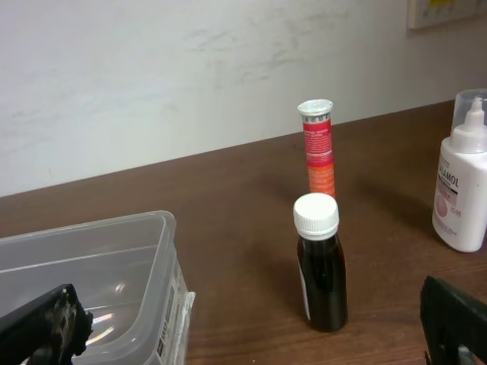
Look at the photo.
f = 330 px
How far apart sideways are the gripper tips and the white cap at pixel <315, 206>, and in what direction (centimetres)? right: 5.2 cm
For this image, determine the depth of the white bottle at pixel <470, 160>. [centimetres] 26.3 cm
what's the forward distance to the white cap at pixel <315, 206> from the fingertips along the gripper's pointing direction
[centimetres] 12.3 cm
